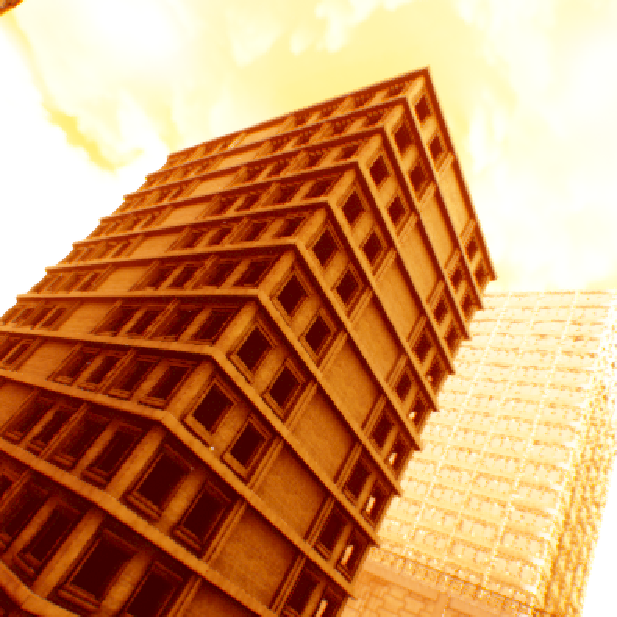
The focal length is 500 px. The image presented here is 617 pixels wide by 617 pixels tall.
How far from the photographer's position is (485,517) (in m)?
57.8

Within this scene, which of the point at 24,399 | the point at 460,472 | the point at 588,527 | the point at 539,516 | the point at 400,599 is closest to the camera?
the point at 24,399

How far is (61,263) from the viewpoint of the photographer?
38.2m

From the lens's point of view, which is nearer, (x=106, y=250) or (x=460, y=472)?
(x=106, y=250)

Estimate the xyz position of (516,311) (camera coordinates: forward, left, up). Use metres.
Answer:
(80.04, -33.17, -0.66)

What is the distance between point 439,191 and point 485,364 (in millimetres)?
50975

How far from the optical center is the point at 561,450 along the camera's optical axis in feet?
196

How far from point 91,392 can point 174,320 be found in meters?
4.53

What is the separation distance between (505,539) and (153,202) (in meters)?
51.2

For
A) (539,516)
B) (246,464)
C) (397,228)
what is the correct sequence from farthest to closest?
(539,516)
(397,228)
(246,464)

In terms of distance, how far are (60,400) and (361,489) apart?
15.1m

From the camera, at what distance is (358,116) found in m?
29.4

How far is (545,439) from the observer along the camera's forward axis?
6151cm

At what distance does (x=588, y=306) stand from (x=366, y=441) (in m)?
62.4

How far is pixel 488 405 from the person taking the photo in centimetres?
6952

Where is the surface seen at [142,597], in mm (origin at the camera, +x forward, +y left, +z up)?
(17856, 6169, -10774)

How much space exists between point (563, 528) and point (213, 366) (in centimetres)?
5690

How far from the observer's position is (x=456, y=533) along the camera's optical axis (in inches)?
2283

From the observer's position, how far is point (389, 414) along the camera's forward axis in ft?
88.9

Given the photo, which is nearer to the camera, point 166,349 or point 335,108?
point 166,349

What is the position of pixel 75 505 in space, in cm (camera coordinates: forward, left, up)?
(1568, 751, -636)

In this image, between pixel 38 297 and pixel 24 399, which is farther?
pixel 38 297

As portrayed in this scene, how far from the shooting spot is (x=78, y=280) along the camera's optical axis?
1333 inches
